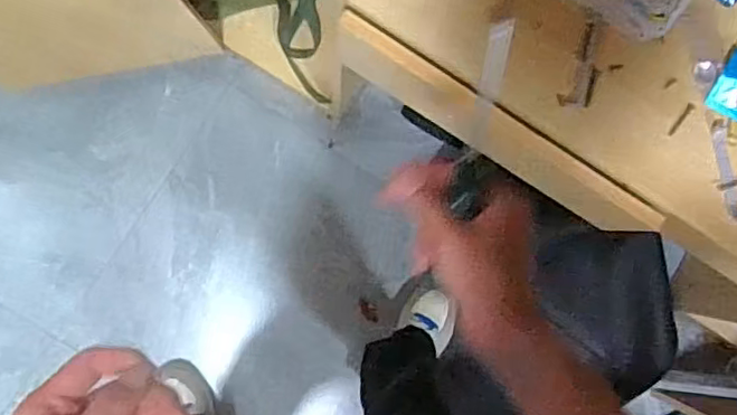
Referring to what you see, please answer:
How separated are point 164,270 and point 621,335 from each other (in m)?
0.896

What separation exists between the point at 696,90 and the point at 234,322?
3.117 feet

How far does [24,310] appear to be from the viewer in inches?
51.98

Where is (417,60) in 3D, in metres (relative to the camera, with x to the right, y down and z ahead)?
(0.050, -0.146, 0.675)

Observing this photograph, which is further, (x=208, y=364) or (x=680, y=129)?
(x=208, y=364)

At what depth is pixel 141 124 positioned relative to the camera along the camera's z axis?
1.343m

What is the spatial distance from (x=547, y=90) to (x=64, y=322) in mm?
1050

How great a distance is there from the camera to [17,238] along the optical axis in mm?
1329

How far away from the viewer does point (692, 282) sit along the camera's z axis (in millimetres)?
1336

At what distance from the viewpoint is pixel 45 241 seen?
1.326 m

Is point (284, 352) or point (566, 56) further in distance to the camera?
point (284, 352)

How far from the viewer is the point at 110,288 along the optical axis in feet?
4.347

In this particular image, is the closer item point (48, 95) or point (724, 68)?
point (724, 68)

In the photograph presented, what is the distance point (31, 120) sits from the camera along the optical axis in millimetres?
1332

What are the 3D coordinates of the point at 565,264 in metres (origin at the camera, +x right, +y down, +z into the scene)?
(0.401, 0.116, 1.346)

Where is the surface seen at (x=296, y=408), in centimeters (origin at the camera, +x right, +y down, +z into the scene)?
(-13.7, 38.8, 131.8)

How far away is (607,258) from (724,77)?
2.332 ft

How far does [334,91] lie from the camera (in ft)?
4.326

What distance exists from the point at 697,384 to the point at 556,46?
39.64 inches

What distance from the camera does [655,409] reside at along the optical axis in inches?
52.39

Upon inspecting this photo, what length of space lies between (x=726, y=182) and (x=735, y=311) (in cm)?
76.8
